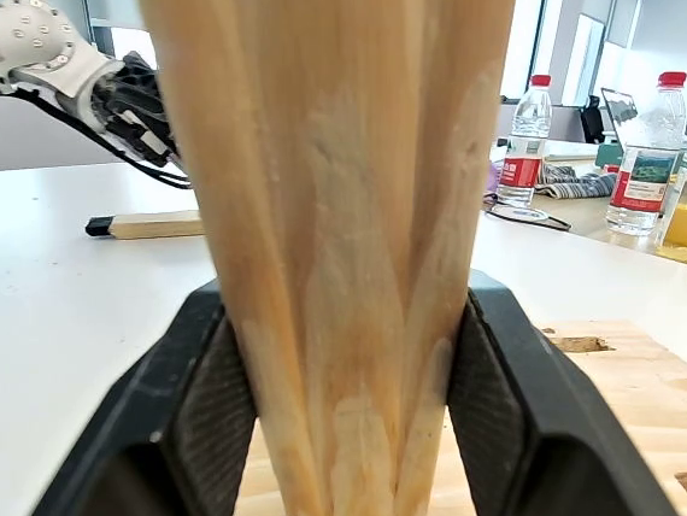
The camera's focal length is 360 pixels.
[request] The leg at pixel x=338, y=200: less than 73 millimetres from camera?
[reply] Yes
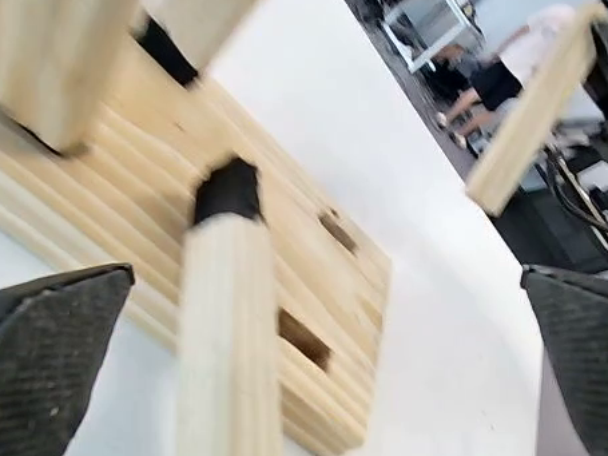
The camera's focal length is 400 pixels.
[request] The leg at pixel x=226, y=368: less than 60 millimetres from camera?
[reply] No
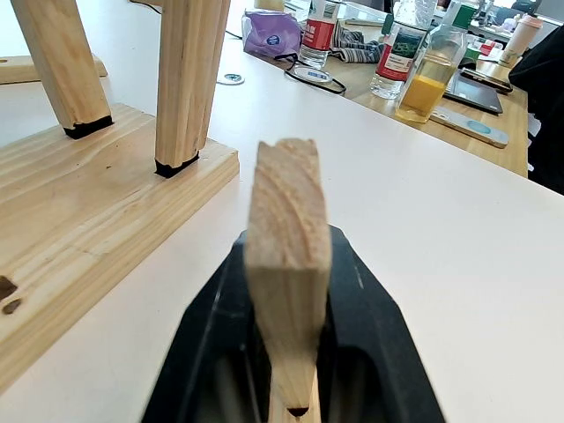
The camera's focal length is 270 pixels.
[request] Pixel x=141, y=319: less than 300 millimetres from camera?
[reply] Yes
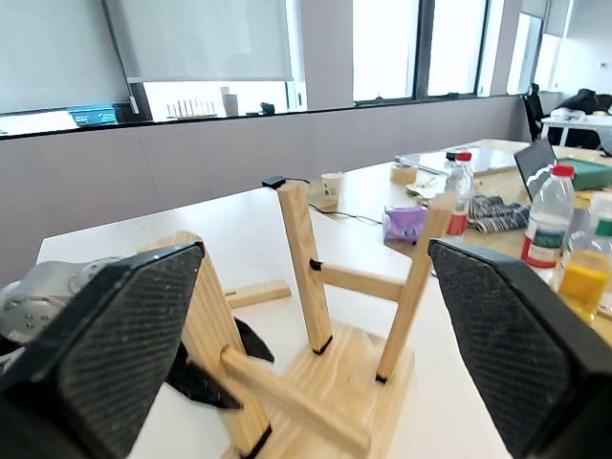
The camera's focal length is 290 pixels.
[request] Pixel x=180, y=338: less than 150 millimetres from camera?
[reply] Yes
